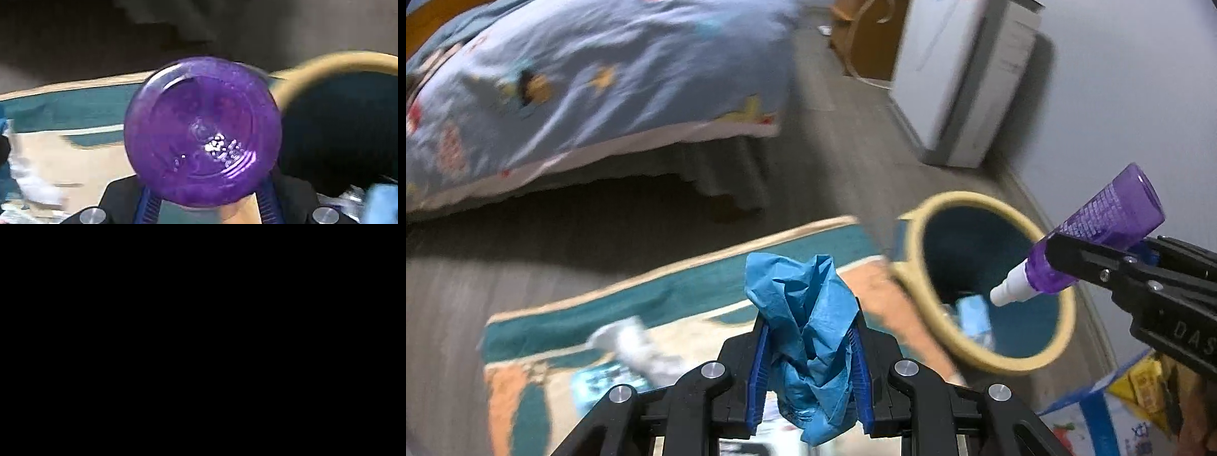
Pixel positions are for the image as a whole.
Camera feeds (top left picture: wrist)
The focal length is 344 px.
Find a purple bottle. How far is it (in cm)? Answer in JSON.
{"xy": [203, 131], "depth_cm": 8.9}
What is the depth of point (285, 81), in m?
0.337
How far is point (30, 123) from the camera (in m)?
0.375
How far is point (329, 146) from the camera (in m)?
0.425
